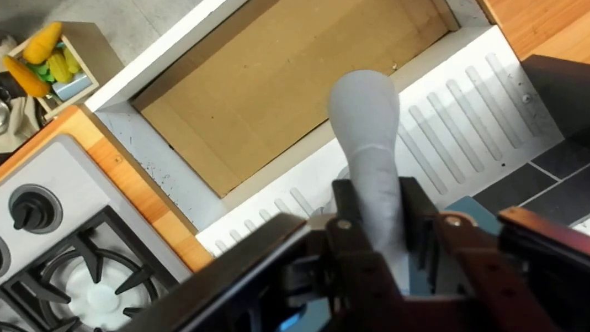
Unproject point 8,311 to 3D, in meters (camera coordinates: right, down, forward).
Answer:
(-0.279, 0.142, 0.409)

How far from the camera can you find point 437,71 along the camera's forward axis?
33.1cm

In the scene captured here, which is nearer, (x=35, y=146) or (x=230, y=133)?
(x=35, y=146)

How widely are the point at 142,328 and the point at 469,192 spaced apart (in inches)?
13.10

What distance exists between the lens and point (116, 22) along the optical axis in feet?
2.93

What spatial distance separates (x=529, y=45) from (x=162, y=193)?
13.69 inches

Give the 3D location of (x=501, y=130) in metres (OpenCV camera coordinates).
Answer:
(0.177, -0.031, 0.341)

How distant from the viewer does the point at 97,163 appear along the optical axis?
1.249 feet

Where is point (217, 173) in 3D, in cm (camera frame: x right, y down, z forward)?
(-9.0, 0.8, 47.5)

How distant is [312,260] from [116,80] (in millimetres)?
317

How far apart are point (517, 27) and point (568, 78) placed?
7.1 cm

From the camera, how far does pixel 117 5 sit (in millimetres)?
881

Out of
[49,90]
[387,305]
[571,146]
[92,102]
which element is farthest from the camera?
[49,90]

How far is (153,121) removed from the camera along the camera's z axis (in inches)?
17.78

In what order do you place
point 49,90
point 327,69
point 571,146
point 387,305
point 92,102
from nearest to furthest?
point 387,305
point 571,146
point 92,102
point 327,69
point 49,90

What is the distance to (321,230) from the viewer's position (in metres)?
0.13

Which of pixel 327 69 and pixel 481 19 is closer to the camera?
pixel 481 19

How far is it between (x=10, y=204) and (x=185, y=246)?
0.522 ft

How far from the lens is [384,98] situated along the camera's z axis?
0.583 ft

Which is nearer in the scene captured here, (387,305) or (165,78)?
(387,305)

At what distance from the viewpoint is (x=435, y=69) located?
1.083 ft

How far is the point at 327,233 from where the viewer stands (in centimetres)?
12.4

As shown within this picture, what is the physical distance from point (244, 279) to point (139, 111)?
39.0 centimetres
